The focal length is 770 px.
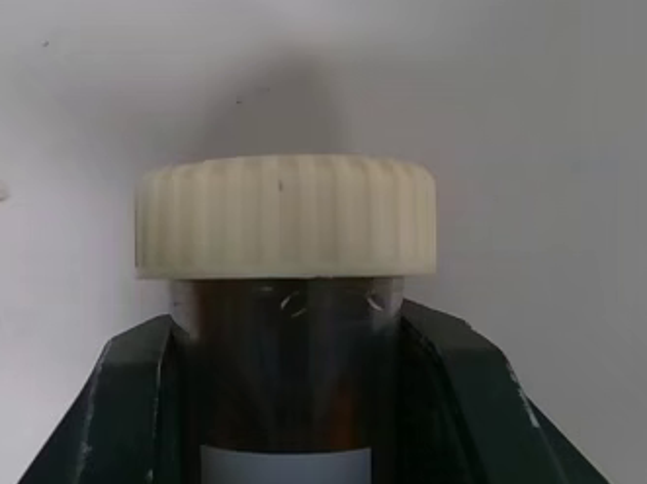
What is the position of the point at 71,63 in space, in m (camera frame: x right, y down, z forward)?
(-0.033, -0.024, 0.099)

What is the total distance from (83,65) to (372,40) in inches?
1.49

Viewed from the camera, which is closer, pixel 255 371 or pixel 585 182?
pixel 255 371

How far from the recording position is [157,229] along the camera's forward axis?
80 millimetres

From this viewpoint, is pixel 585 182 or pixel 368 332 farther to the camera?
pixel 585 182

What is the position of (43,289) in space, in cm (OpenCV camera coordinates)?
(-3.7, 0.6, 9.8)

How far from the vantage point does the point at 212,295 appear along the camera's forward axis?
8.1 centimetres

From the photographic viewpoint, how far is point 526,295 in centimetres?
10.2

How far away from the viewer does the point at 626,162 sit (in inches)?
4.15

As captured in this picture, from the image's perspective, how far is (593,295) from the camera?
103 mm

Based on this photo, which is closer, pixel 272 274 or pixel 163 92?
pixel 272 274

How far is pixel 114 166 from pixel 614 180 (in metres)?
0.06

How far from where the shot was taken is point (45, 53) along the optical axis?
3.90 inches

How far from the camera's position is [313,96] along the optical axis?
0.334ft

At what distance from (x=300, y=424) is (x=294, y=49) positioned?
1.94 inches

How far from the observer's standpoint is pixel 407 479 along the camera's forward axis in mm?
84

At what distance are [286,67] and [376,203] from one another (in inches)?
1.20

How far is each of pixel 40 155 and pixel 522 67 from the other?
0.06m

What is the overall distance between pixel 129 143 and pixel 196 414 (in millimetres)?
38

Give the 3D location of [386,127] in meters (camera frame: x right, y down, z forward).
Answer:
(0.008, -0.014, 0.103)

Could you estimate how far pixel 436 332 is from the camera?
0.08 metres
